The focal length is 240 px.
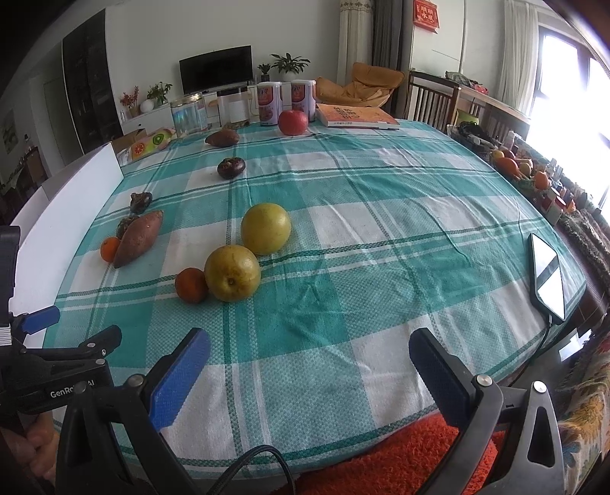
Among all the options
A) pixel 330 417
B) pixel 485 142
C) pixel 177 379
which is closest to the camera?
pixel 177 379

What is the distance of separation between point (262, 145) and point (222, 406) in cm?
45.4

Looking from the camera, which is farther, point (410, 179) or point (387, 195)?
point (410, 179)

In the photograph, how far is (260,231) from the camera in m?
0.210

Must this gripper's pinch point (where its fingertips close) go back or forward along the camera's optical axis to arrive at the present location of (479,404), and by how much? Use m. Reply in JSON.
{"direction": "back", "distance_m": 0.079}

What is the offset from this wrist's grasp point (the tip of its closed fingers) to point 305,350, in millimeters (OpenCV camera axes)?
(-4, 31, 40)

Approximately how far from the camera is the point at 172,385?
0.228ft

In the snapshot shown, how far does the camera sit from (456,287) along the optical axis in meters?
0.206

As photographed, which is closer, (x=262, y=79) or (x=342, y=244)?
(x=342, y=244)

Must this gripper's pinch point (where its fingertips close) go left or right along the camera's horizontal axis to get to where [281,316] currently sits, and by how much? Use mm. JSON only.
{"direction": "left", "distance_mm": 23}

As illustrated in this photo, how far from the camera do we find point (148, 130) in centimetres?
203.5

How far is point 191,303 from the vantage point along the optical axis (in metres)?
0.193

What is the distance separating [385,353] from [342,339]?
36 millimetres

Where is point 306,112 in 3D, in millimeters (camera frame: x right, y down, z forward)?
(-5, -383, 516)

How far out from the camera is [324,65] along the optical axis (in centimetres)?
207.0

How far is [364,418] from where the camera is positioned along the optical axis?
0.135 metres

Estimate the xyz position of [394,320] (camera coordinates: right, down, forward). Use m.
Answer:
(0.073, 0.049, 0.186)

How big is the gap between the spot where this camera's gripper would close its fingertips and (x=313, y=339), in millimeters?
52

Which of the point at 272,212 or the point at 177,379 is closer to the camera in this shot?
the point at 177,379

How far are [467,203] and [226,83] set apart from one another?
2.906m

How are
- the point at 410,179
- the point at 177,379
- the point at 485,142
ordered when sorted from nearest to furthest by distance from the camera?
the point at 177,379, the point at 410,179, the point at 485,142

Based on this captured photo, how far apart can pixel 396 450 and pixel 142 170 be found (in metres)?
0.622

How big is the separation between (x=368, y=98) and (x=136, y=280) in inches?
74.45

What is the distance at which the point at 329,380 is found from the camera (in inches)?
6.06

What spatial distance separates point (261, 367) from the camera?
0.524ft

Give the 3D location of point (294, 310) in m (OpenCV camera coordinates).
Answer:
(-0.012, 0.041, 0.192)

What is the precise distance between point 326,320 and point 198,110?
1.899 feet
